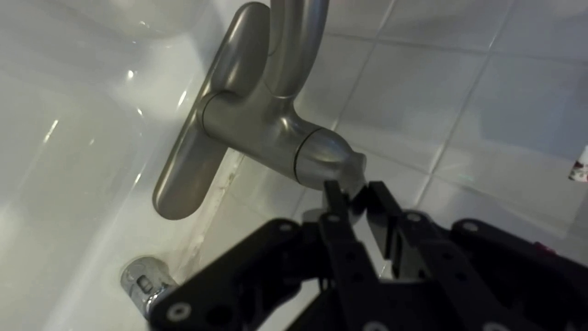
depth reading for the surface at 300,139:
26.7 centimetres
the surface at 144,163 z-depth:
34.8 centimetres
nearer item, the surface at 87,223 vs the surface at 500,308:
the surface at 500,308
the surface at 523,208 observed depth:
24.1 centimetres
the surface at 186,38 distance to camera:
33.7 centimetres
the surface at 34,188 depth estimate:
44.0 centimetres
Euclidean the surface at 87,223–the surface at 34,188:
17.2 centimetres
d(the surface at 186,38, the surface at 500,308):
34.3 centimetres
